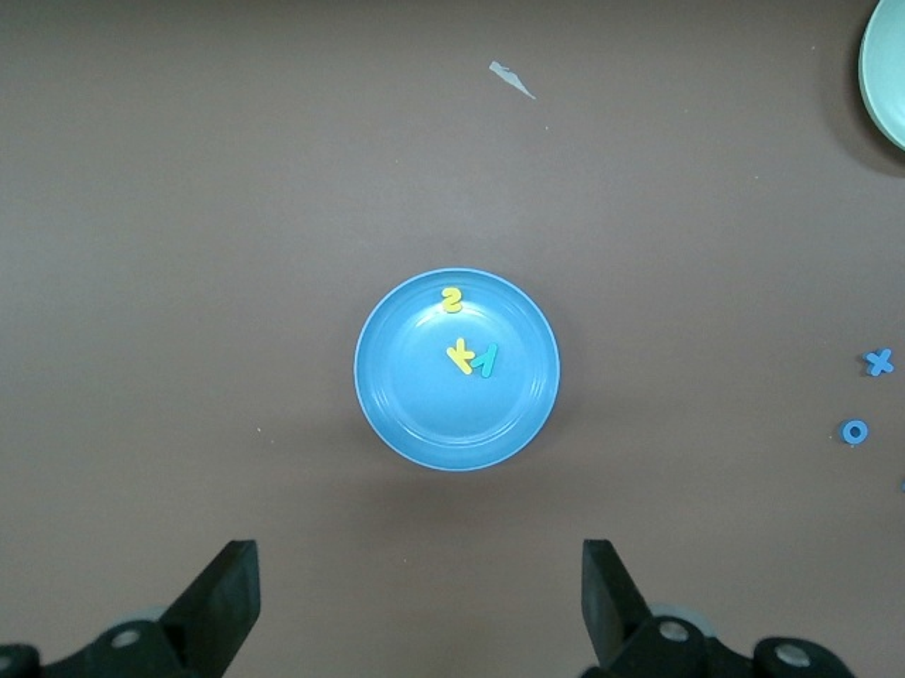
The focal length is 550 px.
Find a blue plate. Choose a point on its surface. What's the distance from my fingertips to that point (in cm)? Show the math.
Where the fingertips would meet: pixel (422, 552), depth ~ 16.4 cm
Blue plate: pixel (410, 411), depth ~ 54.7 cm
Forward = object depth - fingertip depth = 54.7 - 16.4 = 38.3 cm
Right of the fingertips ~ -3.6 cm
Down from the fingertips ~ 0.4 cm
Distance = sqrt(forward**2 + right**2 + down**2) = sqrt(38.3**2 + (-3.6)**2 + 0.4**2) = 38.5 cm
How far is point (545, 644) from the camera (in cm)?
57.6
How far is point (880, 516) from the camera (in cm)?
56.5
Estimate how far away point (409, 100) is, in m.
0.532
